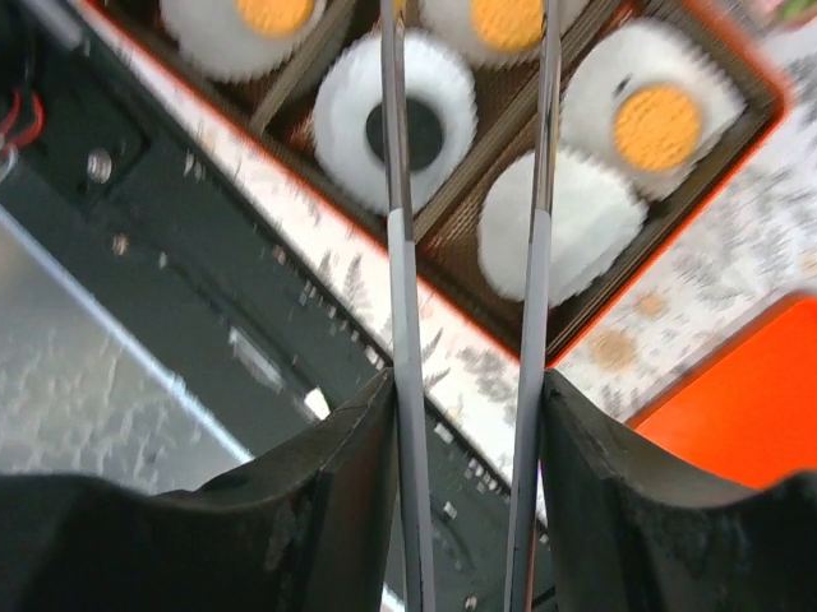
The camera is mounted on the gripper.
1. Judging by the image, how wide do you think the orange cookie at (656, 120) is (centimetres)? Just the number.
5.0
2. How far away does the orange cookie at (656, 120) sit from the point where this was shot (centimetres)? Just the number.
31.7
